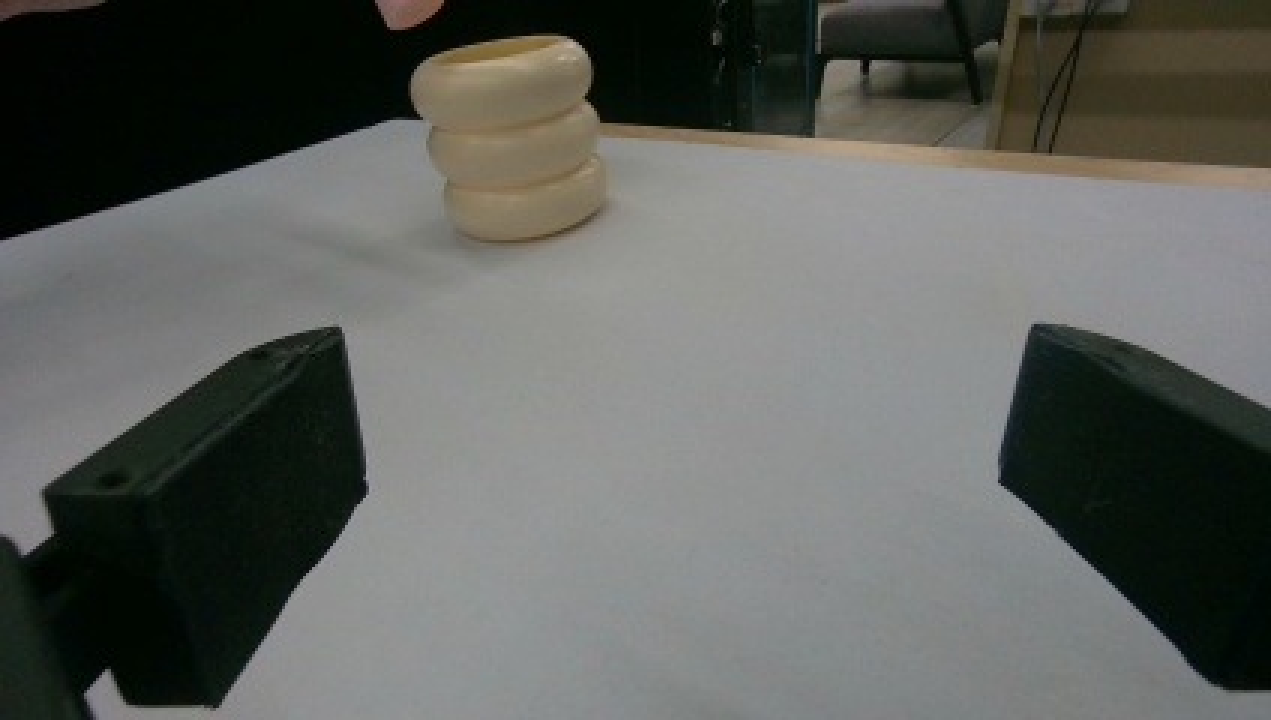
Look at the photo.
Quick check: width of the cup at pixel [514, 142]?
9.6 cm.

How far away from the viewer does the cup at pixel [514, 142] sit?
35.2 cm.

